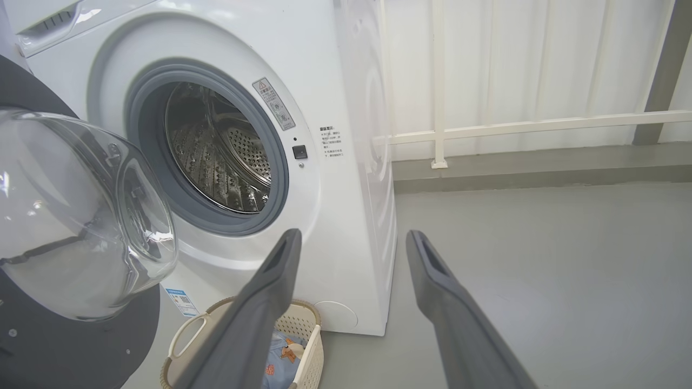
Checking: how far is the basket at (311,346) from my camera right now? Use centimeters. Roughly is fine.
46 centimeters
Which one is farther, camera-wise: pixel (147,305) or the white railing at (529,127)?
The white railing at (529,127)
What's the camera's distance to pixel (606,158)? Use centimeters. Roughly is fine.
105 centimeters
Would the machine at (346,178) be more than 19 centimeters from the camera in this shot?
Yes
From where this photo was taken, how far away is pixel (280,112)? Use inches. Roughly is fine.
16 inches
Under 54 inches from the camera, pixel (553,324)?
Yes
